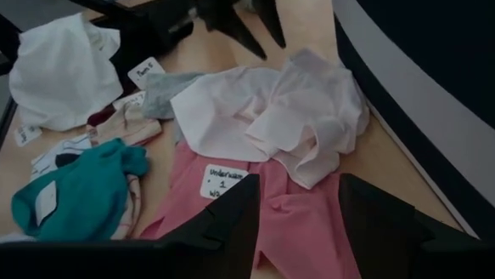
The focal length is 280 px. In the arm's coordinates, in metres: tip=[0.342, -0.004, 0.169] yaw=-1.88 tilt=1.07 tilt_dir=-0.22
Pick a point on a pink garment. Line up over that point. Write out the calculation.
Pink garment: pixel (288, 222)
Spot straight below the gripper: (315, 276)
Gap right in the picture: about -0.020 m
Gap up in the picture: about 0.043 m
Picture right, in the arm's axes = (cos(yaw), sin(yaw)) = (cos(-1.88), sin(-1.88)) = (-0.304, -0.953)
Picture up, in the arm's axes = (-sin(yaw), cos(yaw)) = (0.953, -0.304)
Move = gap right * picture right + gap up * picture up = -0.020 * (-0.304, -0.953) + 0.043 * (0.953, -0.304) = (0.047, 0.006) m
New position = tip + move = (0.342, -0.004) + (0.047, 0.006) = (0.389, 0.002) m
Distance to move = sqrt(0.047^2 + 0.006^2) = 0.047 m
Lined up already (within 0.02 m)? 0.047 >= 0.02, so no
